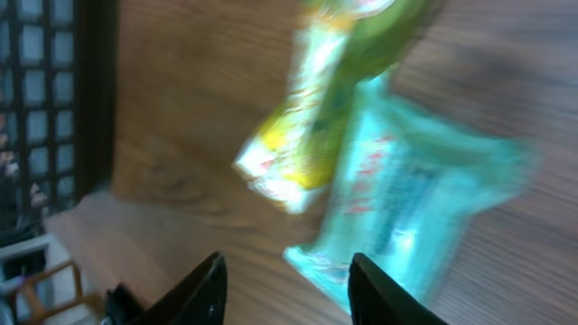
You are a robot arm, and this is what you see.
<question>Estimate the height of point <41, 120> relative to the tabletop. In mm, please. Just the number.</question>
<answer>58</answer>
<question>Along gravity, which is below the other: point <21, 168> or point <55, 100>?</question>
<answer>point <55, 100></answer>
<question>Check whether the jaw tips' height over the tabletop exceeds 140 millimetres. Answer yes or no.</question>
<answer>No</answer>
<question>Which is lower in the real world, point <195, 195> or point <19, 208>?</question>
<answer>point <195, 195></answer>
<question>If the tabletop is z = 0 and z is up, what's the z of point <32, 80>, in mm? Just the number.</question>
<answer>62</answer>
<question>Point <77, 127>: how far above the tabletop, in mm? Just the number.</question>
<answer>26</answer>
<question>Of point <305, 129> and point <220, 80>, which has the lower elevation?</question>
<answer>point <220, 80></answer>
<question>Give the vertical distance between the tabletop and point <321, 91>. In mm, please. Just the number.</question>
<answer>23</answer>
